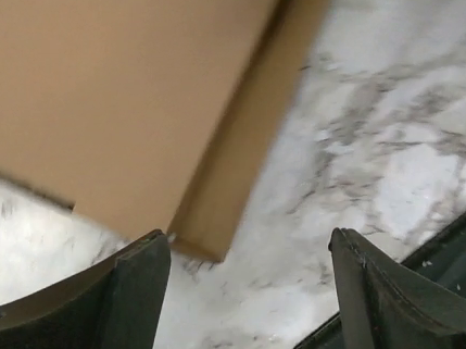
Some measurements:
How much reach is still needed along the approach axis to get level with the brown paper box @ (89,51)? Roughly is fine. 86 millimetres.
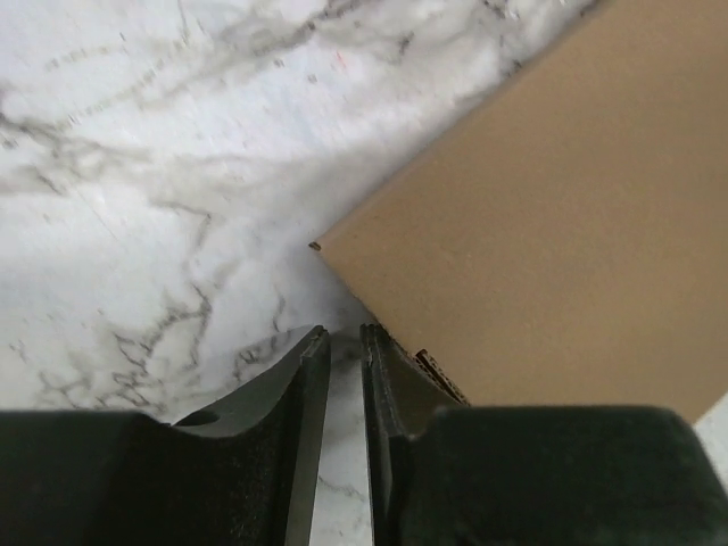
How much reach is still needed along the approach axis to get level with the box @ (544,253)? Roughly is fine. 18 millimetres.
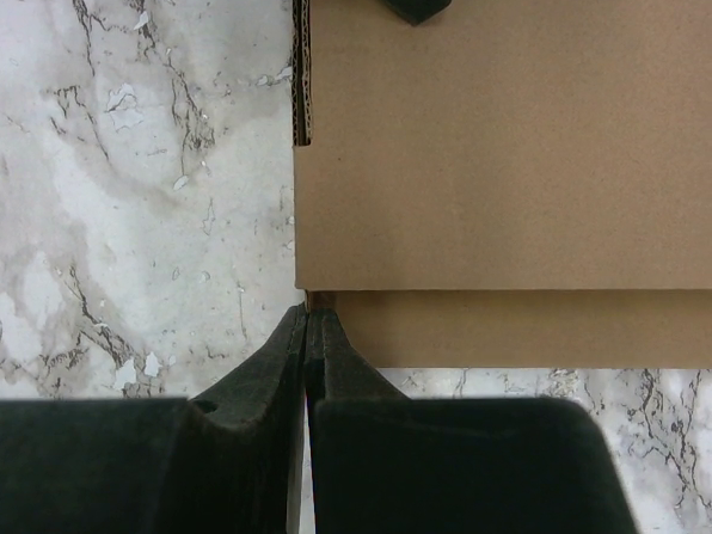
How much reach is still needed along the approach axis to get level with the brown paper box @ (516,141)? Roughly is fine. 23 millimetres.
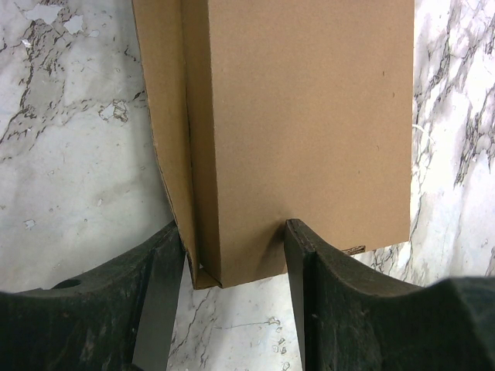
How much reach is still needed along the approach axis to get level with the brown paper box @ (296,106)? Roughly is fine. 41 millimetres.
